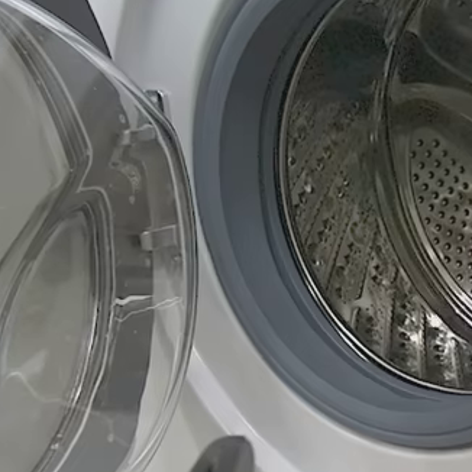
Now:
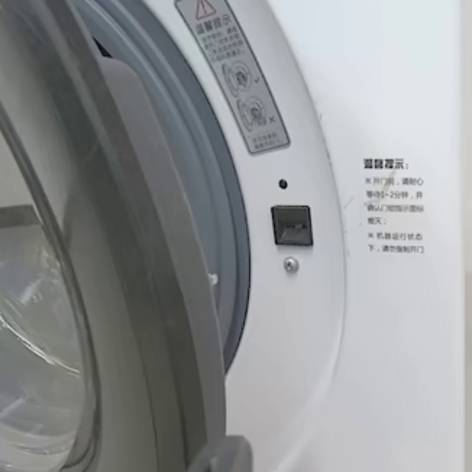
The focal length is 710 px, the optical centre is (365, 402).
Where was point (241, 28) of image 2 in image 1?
out of view
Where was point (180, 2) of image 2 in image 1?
out of view
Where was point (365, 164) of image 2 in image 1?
out of view
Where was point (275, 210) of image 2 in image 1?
out of view
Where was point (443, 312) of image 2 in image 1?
out of view
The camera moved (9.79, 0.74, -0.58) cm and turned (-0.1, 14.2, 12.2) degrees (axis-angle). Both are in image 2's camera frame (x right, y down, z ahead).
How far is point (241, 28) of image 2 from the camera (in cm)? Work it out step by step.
Match in image 1: out of view, so can't triangulate
Depth by eye ≈ 36.2 cm
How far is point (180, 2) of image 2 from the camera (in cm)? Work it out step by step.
Match in image 1: out of view, so can't triangulate
Depth by eye ≈ 36.6 cm
